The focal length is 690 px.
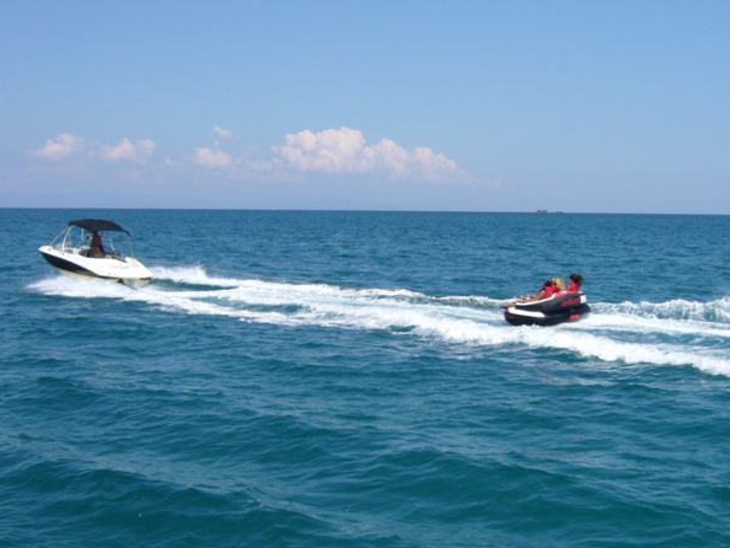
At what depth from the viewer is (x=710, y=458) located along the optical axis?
44.2 feet

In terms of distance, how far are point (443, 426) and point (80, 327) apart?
18.7m

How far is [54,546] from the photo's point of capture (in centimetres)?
1078

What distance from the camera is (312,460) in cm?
1393

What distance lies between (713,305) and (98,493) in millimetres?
25197

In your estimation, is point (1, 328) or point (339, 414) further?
point (1, 328)

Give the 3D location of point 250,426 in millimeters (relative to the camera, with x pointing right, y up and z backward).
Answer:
(-2658, -3564, -15996)

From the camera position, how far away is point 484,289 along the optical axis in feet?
123

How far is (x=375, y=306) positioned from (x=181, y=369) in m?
11.5

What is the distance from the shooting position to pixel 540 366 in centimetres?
2086

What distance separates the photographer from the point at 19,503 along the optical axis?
40.3ft

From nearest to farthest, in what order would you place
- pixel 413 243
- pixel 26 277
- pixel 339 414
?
pixel 339 414 < pixel 26 277 < pixel 413 243

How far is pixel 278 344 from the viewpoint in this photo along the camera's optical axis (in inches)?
977

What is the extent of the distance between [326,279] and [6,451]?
2806 centimetres

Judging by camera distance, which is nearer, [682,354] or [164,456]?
[164,456]

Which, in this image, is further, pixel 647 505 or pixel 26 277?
pixel 26 277

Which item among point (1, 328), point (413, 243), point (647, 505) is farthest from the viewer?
point (413, 243)

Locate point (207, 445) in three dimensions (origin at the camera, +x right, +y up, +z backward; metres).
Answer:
(-3.40, -3.71, -14.88)

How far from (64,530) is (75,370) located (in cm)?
1100

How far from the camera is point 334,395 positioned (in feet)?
60.6

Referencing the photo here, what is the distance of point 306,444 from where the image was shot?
14777 millimetres

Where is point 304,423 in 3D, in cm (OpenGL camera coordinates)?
(-142, -350, -1608)

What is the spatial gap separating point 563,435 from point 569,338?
29.8 ft
